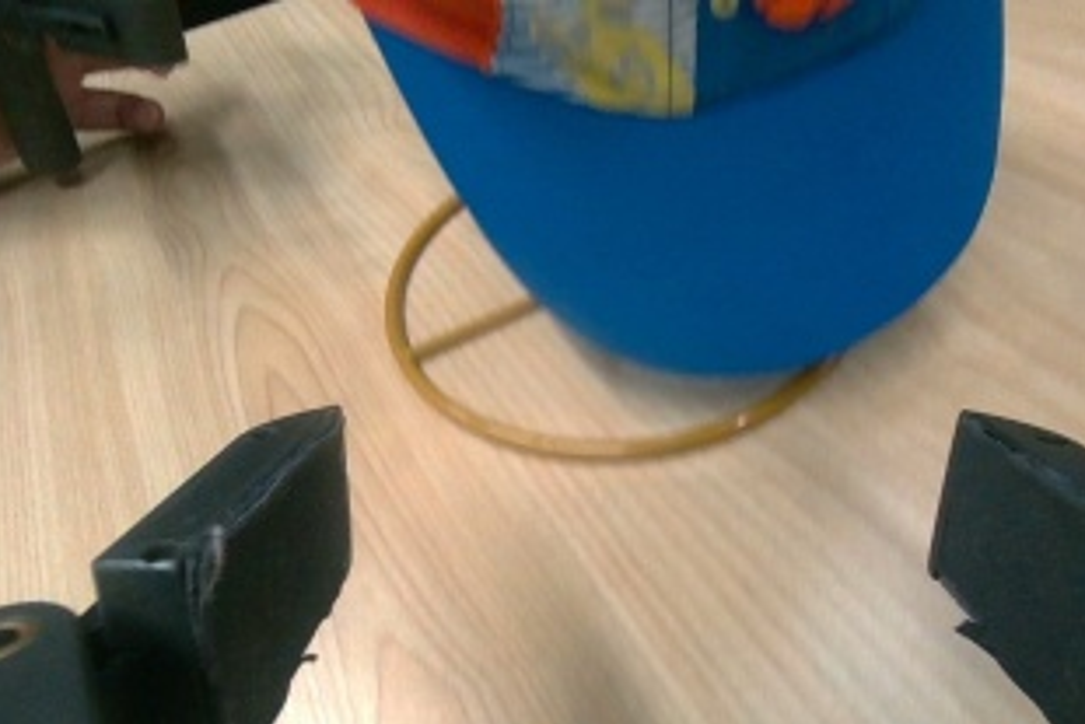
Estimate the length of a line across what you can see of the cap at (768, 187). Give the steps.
Physical span ~ 13.2 cm
Edges: (456, 187), (988, 187)
Span in pixels = 988 - 456 = 532 px
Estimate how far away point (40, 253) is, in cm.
31.5
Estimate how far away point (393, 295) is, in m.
0.263
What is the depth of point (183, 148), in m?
0.359
